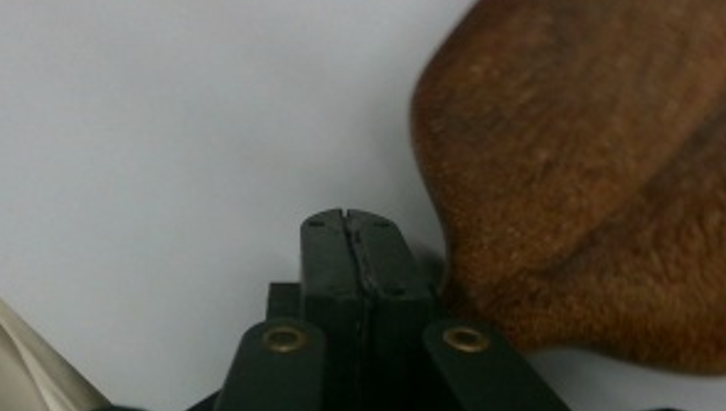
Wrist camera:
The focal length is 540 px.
Tell me the distance from the viewpoint to the point at (178, 343). Measure in centimeters. A rough figure will do.
Answer: 12 centimeters
Check whether the point at (604, 395) lies at a greater depth than the point at (345, 311).
Answer: yes
Give the depth of the point at (333, 84) relative to the camera. Measure in centimeters. A rough figure will do.
Answer: 14 centimeters
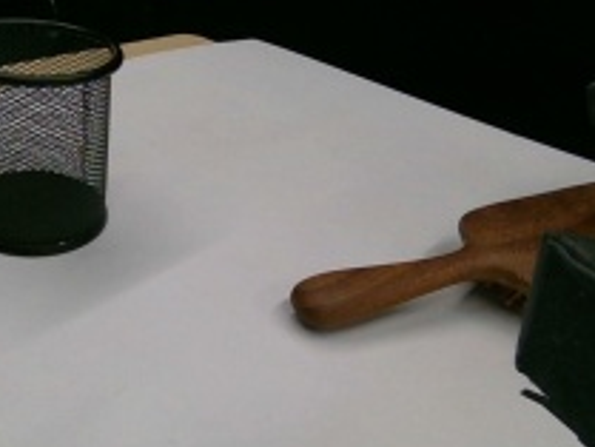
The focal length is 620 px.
Tell me the distance from the viewpoint to the point at (533, 445). Measure in centimeters. A rough figure will do.
Answer: 28 centimeters
Check whether the point at (78, 214) lies at a greater depth than the point at (348, 442).
Answer: yes
Give the depth of the point at (24, 371) relative to the camera. Measure in centimeters. A rough figure will do.
Answer: 24 centimeters
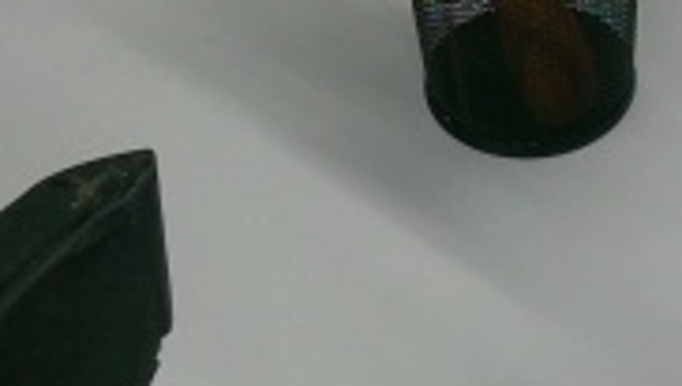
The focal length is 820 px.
Tell me the distance from the viewpoint to the point at (387, 181). Measure in centimeters. A rough figure will do.
Answer: 30 centimeters
Check whether the point at (275, 226) lies at a greater depth than the point at (129, 297).
Answer: yes
Give the depth of the point at (58, 84) relative to the camera. Measure in centimeters. A rough figure will do.
Answer: 37 centimeters
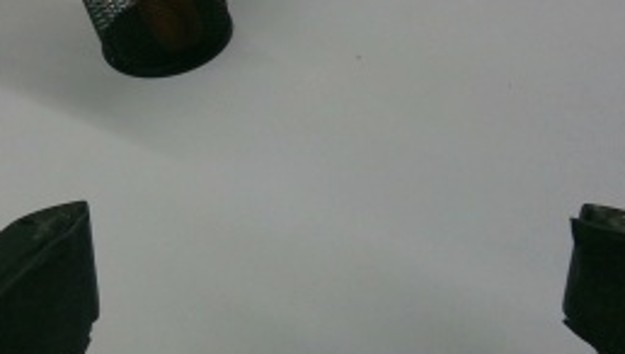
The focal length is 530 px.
Tell me the distance from the viewpoint to the point at (260, 153). Measure in centimeters. A rough figure will do.
Answer: 26 centimeters
Check whether the point at (367, 59) lies at a greater depth than the point at (100, 204).
Answer: yes
Give the depth of the point at (609, 200) relative to the camera. Measure in centimeters. A rough figure will do.
Answer: 23 centimeters
